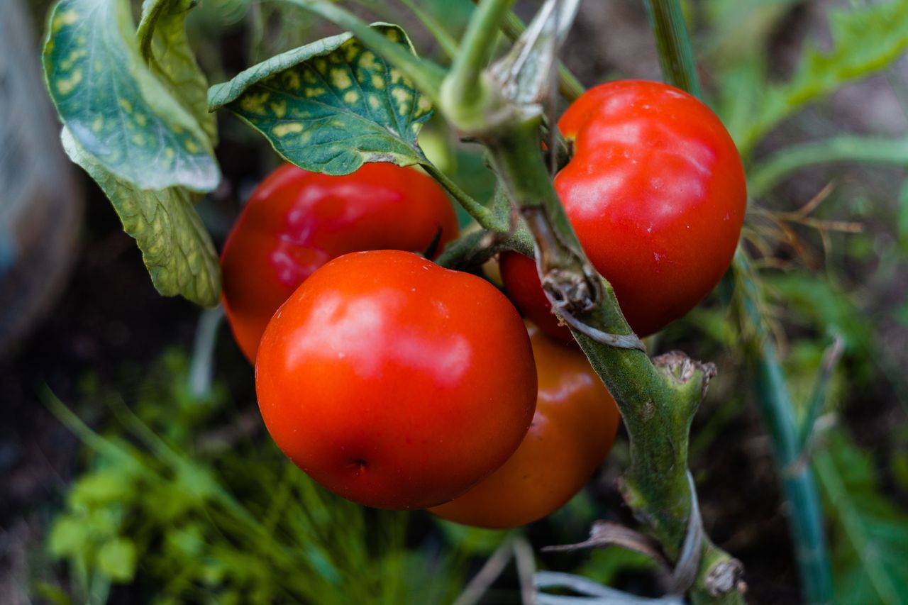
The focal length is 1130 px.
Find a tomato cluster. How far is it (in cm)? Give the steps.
Position in the image: (457, 340)
Opposite edges: (265, 416), (741, 176)
Size in the image = √((741 - 265)² + (416 - 176)²) = 533 px
Physical size ≈ 13.6 cm
Distance from the camera = focal length × physical size / size in the image = 1130 × 13.6 / 533 = 28.8 cm
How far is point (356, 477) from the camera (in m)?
0.287
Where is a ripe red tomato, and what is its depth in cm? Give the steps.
Position in the image: (397, 378)
Opposite edges: (258, 359), (533, 400)
Size in the image = √((533 - 258)² + (400 - 359)²) = 278 px
Physical size ≈ 6.9 cm
Distance from the camera = focal length × physical size / size in the image = 1130 × 6.9 / 278 = 28.0 cm
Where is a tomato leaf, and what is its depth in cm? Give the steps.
Position in the image: (331, 106)
Opposite edges: (210, 91), (430, 116)
Size in the image = √((430 - 210)² + (116 - 91)²) = 221 px
Physical size ≈ 5.8 cm
Distance from the camera = focal length × physical size / size in the image = 1130 × 5.8 / 221 = 29.7 cm
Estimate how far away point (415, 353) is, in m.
0.275
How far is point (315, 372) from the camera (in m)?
0.276
